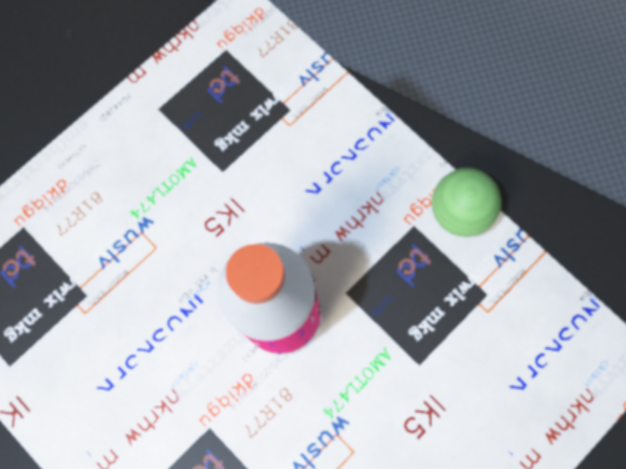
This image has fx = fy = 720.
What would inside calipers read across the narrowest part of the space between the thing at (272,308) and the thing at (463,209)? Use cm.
About 10.2cm.
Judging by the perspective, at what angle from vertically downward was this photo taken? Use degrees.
About 15 degrees.
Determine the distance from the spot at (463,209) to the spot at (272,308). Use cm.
About 17.0cm.
